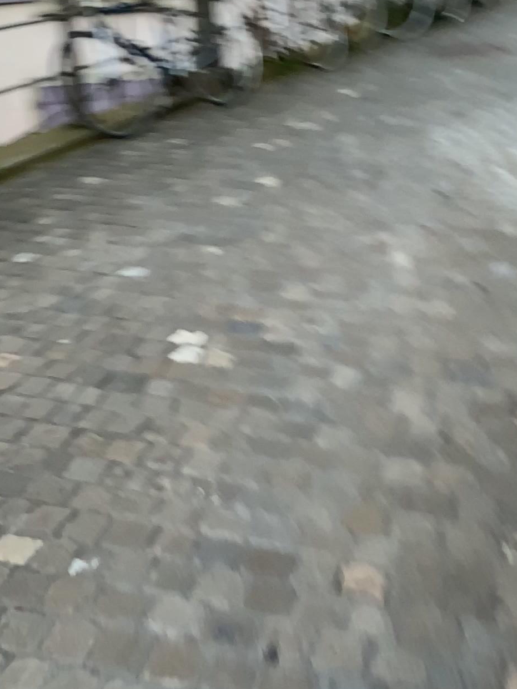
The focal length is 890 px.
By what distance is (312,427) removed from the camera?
227 cm

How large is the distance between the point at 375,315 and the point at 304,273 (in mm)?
428

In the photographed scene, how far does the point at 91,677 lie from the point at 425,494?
32.7 inches

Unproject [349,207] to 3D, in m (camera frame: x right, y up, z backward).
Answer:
(0.39, 0.59, -3.82)

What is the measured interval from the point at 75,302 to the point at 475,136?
2629 mm

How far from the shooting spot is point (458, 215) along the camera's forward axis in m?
3.63

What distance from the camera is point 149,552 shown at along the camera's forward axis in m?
1.85

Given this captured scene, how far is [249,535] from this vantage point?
189 centimetres

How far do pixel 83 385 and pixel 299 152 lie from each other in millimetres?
2556

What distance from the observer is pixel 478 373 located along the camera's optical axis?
2.47 meters

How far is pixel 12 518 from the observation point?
195cm

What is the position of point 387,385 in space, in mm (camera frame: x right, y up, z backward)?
(351, -113, -2436)

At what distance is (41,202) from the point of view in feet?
13.6

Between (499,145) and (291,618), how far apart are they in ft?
11.4

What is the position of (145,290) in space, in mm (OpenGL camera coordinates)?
(-395, 190, -3101)

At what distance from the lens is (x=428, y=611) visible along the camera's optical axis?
167cm

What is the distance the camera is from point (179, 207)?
3.98 meters
